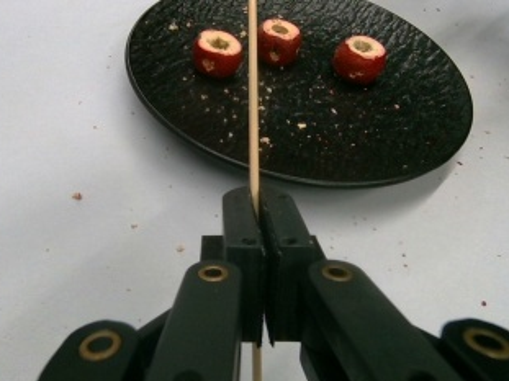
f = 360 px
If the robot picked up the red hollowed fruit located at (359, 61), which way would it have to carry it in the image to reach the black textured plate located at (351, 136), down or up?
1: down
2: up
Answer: 1
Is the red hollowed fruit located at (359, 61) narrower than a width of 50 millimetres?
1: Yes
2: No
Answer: 1
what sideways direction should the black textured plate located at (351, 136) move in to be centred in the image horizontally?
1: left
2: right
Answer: 1
